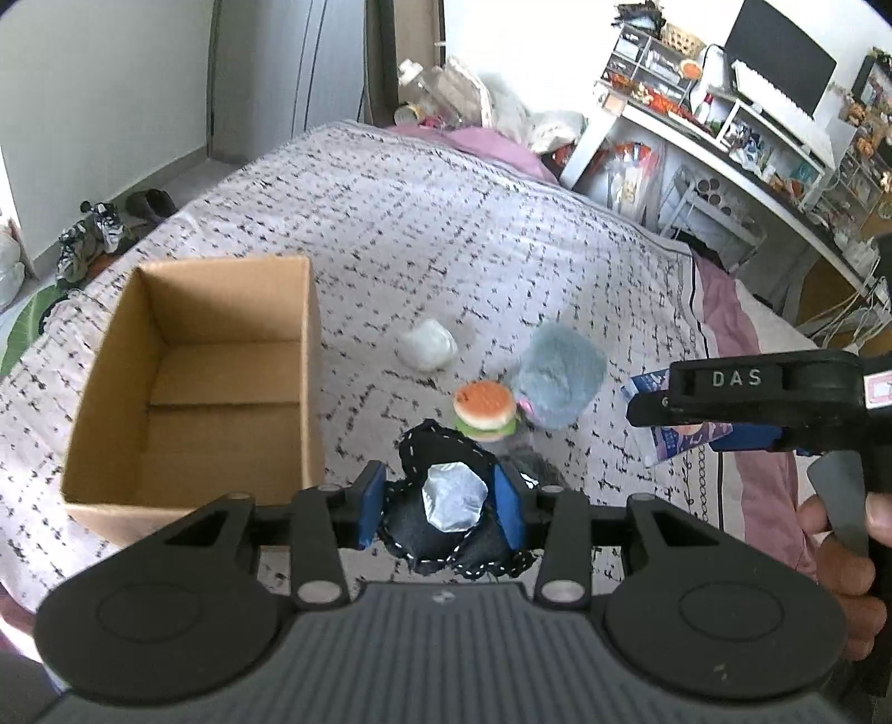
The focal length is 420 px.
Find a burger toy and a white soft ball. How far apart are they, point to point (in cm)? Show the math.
Burger toy: at (485, 410), depth ≈ 30.9 cm
White soft ball: at (427, 346), depth ≈ 35.3 cm
Gap across the image ≈ 6.8 cm
Depth gap = 35.3 − 30.9 = 4.4 cm
Distance = √(gap across the image² + depth gap²) = √(6.8² + 4.4²) = 8.1 cm
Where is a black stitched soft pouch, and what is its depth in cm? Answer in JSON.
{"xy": [446, 529], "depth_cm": 13.3}
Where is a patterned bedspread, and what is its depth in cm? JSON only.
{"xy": [446, 234], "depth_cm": 52.3}
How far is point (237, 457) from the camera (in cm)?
27.7
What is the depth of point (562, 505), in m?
0.089
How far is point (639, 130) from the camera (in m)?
0.918
